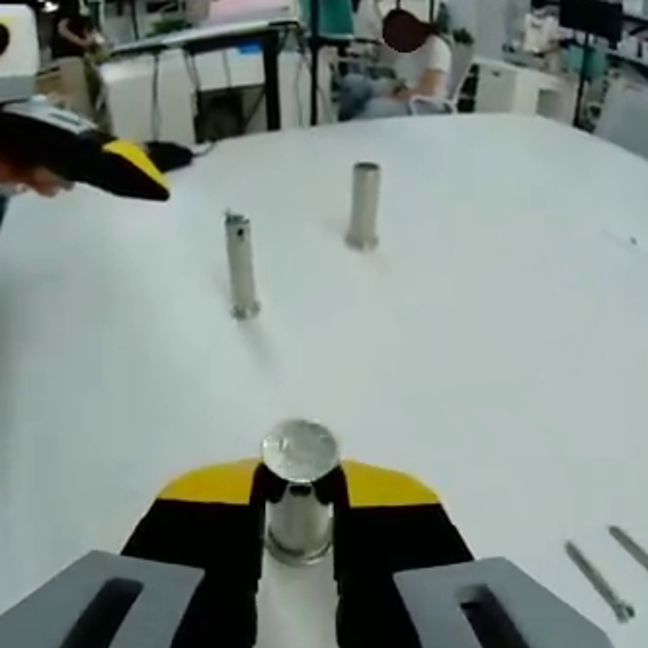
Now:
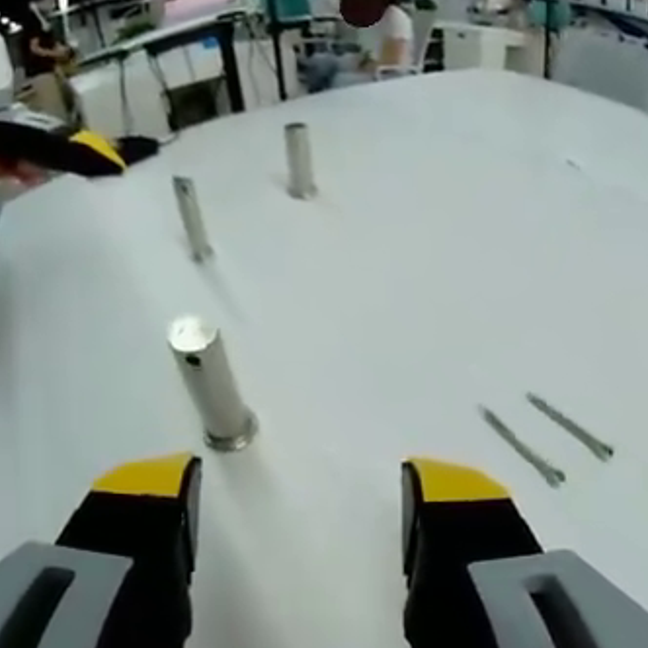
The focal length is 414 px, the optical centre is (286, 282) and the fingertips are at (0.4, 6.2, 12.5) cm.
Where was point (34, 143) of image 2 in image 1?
[57, 147]
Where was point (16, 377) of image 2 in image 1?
[12, 410]
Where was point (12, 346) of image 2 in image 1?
[10, 374]
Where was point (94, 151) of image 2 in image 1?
[134, 167]
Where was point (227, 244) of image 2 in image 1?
[274, 295]
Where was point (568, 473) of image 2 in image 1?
[637, 608]
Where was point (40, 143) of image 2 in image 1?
[64, 148]
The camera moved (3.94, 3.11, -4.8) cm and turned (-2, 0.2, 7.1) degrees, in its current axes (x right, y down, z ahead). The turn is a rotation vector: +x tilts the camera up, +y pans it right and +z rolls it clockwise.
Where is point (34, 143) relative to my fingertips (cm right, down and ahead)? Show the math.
Match in image 1: (57, 147)
Lens distortion: too large to triangulate
Depth by eye ≈ 23.6 cm
Right of the camera ≈ -17.5 cm
Down from the camera ≈ -9.6 cm
Offset = (right, down, depth) - fingertips = (-17.5, -9.6, 23.6) - (0.4, 6.2, 12.5) = (-17.9, -15.8, 11.1) cm
Would closing now pinch that exact spot? no
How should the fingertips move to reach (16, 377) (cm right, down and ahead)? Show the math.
Match in image 1: (12, 410)
Lens distortion: too large to triangulate
Depth by eye ≈ 22.0 cm
Right of the camera ≈ -17.4 cm
Down from the camera ≈ 6.1 cm
Offset = (right, down, depth) - fingertips = (-17.4, 6.1, 22.0) - (0.4, 6.2, 12.5) = (-17.8, -0.1, 9.5) cm
Would closing now pinch that exact spot? no
